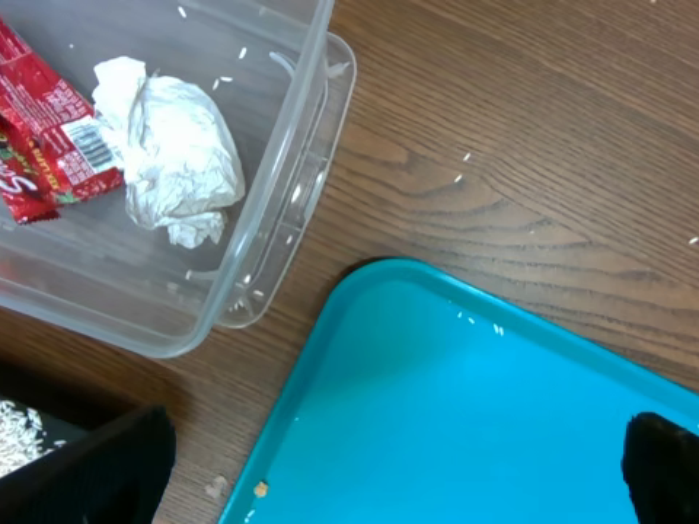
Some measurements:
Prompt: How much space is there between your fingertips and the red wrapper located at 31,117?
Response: The gap is 0.260 m.

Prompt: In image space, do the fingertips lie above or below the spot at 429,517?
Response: The fingertips appear above the spot at 429,517 in the camera image.

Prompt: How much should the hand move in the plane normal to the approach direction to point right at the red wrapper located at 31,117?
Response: You'd move 0.188 m to the left and 0.034 m up.

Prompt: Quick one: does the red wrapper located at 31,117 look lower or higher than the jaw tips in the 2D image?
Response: The red wrapper located at 31,117 is higher in the 2D image.

